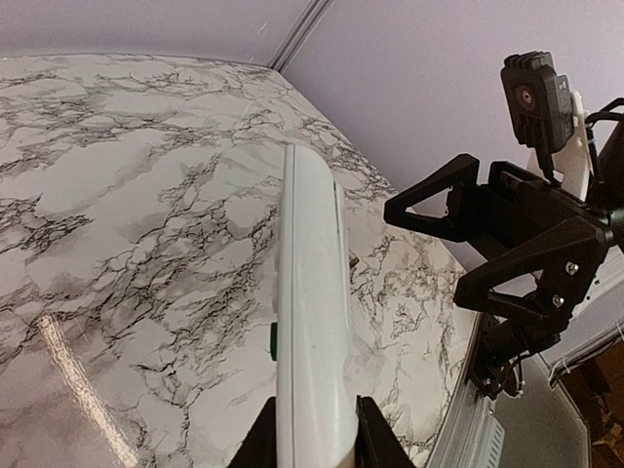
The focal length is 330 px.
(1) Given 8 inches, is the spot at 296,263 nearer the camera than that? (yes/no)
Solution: yes
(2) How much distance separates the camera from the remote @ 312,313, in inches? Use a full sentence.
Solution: Relative to the camera, the remote @ 312,313 sits at a depth of 3.1 inches.
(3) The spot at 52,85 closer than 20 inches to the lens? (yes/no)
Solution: yes
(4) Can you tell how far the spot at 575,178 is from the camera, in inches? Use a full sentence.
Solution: The estimated depth of the spot at 575,178 from the camera is 6.0 inches.
